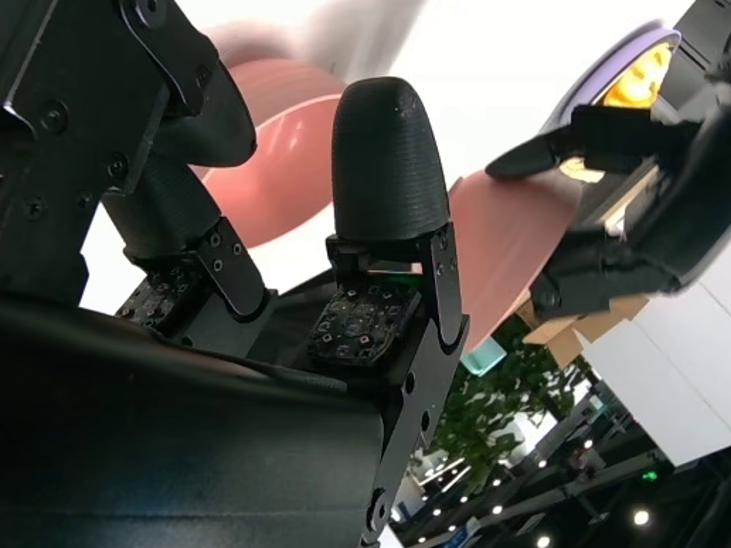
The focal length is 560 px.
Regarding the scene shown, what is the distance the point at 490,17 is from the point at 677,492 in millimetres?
4678

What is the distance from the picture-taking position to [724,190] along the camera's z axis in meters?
0.252

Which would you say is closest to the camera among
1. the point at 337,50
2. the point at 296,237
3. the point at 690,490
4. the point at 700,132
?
the point at 700,132

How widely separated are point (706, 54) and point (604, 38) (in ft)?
5.401

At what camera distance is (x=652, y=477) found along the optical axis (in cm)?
422.4

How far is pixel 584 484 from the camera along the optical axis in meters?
4.459

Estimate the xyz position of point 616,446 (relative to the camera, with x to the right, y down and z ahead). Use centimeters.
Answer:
(201.4, 138.6, 435.2)

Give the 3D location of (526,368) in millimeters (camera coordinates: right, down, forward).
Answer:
(957, 565, 3278)

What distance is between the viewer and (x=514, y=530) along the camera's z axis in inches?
183.63

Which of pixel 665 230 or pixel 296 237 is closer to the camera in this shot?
pixel 665 230

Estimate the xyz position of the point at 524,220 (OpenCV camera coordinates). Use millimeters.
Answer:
(87, -29, 301)

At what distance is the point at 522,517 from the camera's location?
4.642 metres

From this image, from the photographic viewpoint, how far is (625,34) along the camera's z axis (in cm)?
63.6

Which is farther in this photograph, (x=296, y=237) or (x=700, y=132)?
(x=296, y=237)

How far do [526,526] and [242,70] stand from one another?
5103 mm

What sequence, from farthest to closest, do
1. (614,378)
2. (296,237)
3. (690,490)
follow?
1. (690,490)
2. (614,378)
3. (296,237)

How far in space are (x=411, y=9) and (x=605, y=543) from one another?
4891mm

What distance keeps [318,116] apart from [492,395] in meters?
3.288

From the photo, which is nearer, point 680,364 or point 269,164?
point 269,164

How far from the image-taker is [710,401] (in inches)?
82.14

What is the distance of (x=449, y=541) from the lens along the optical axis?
4.771m

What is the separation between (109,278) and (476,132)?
0.388m

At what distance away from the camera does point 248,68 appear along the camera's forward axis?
0.894 ft
